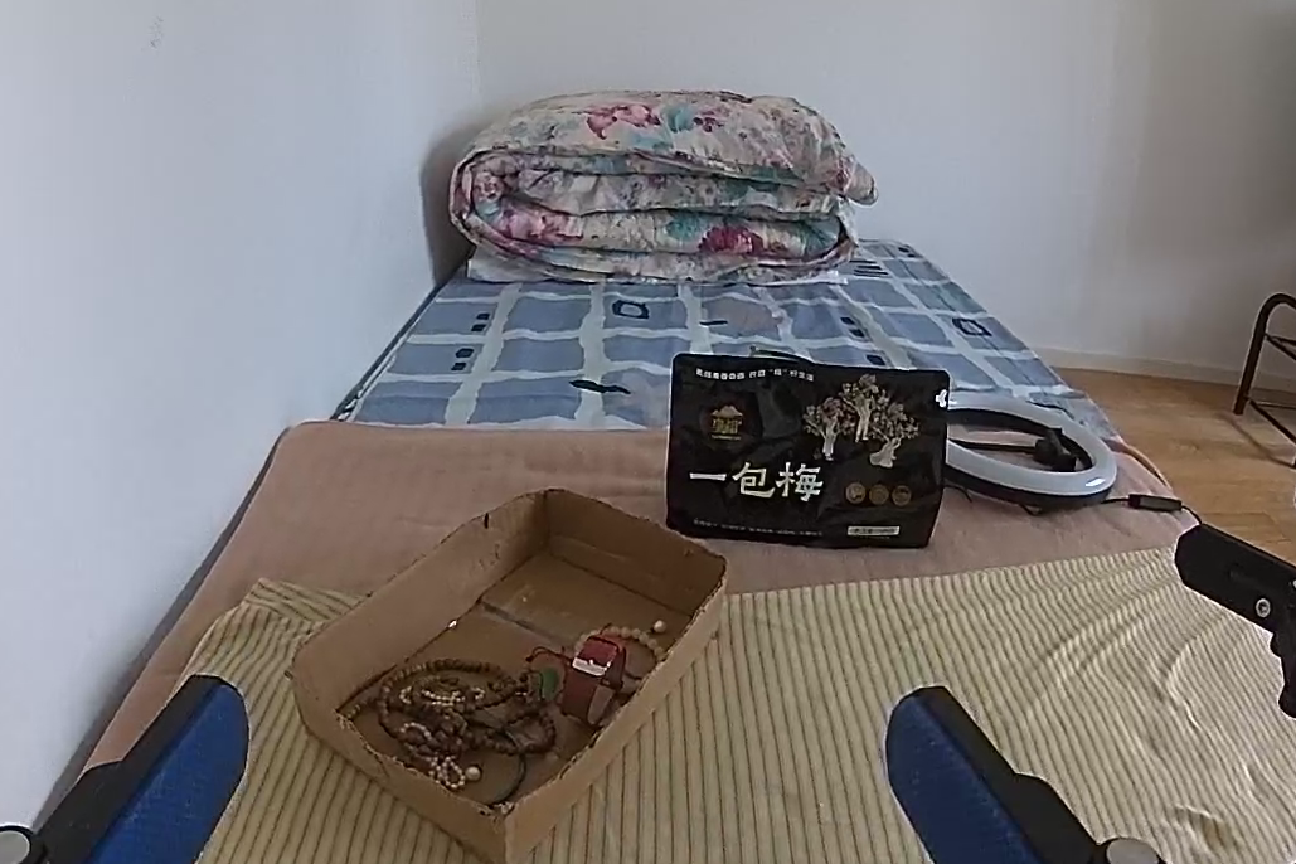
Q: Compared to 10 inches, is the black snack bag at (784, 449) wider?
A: no
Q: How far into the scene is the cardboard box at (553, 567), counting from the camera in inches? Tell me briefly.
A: Approximately 23.6 inches.
